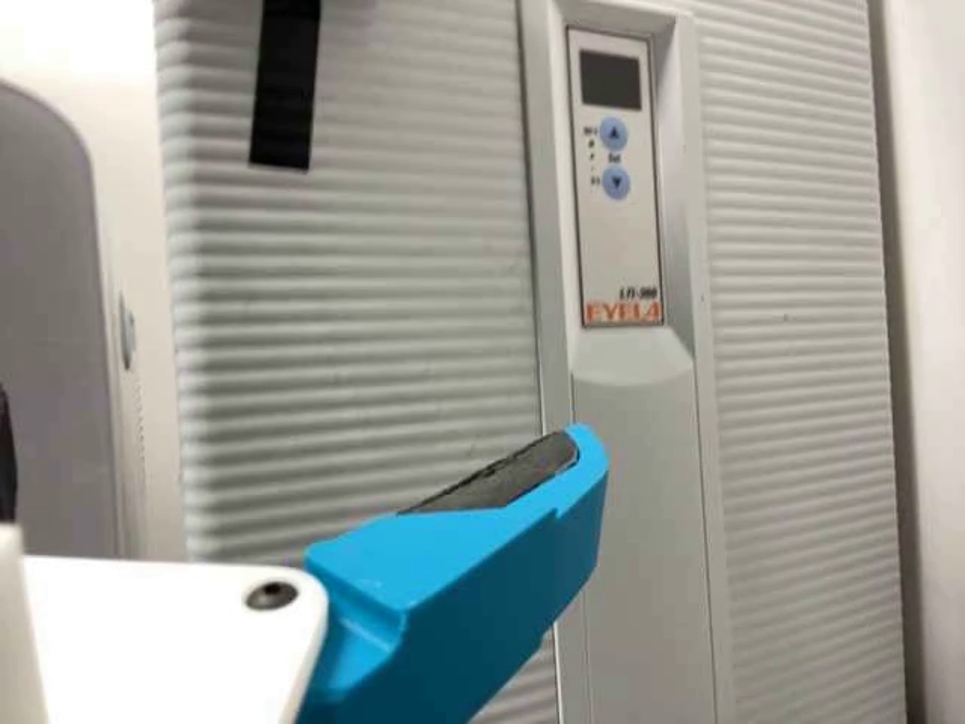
longest extent of the control panel @ <617, 249>: 8.8 centimetres
depth of the control panel @ <617, 249>: 20.7 centimetres
